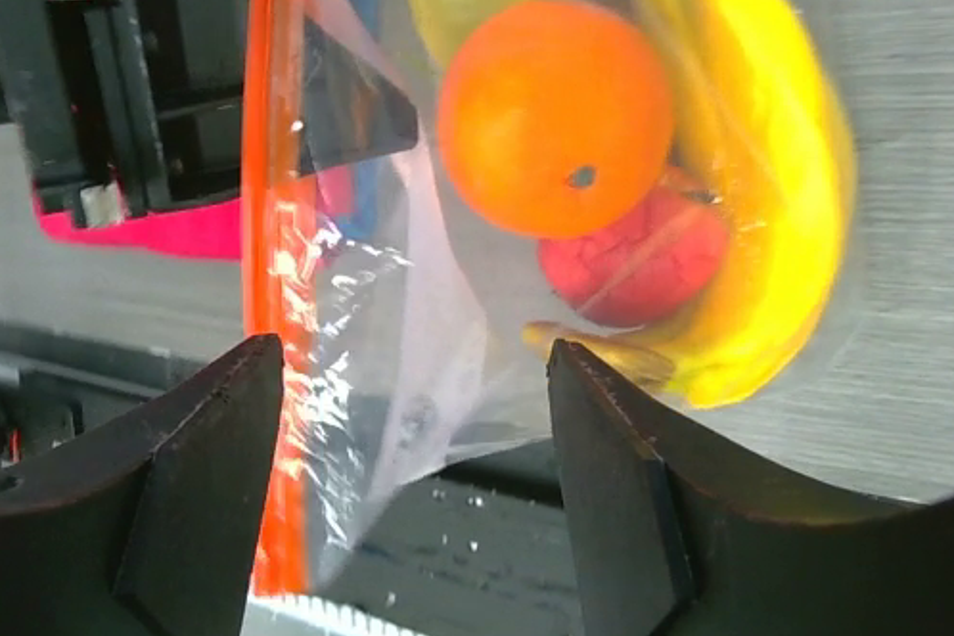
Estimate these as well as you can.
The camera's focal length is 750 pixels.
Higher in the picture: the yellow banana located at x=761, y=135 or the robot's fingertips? In the picture, the yellow banana located at x=761, y=135 appears higher than the robot's fingertips.
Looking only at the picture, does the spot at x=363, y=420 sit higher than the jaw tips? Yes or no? No.
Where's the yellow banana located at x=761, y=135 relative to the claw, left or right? I'm going with right.
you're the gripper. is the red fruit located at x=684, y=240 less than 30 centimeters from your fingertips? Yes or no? yes
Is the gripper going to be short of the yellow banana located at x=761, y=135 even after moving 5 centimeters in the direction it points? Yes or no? yes
